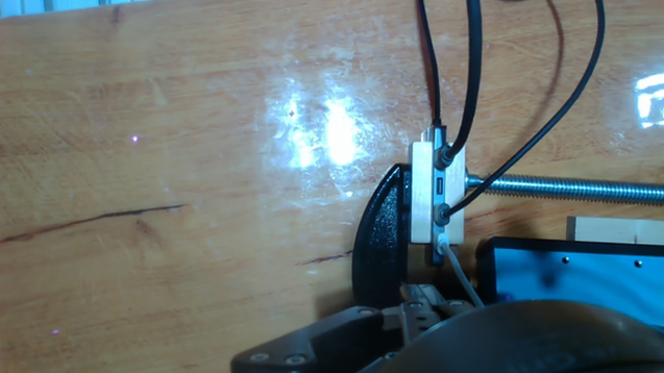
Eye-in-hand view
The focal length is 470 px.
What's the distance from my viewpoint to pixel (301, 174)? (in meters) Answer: 0.375 meters
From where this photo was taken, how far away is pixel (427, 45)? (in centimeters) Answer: 37.1 centimeters
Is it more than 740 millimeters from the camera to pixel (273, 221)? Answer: no
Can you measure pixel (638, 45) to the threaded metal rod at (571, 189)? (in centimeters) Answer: 13.0 centimeters
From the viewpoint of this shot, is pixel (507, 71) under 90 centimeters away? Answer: yes
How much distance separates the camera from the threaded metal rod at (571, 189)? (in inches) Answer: 13.8 inches
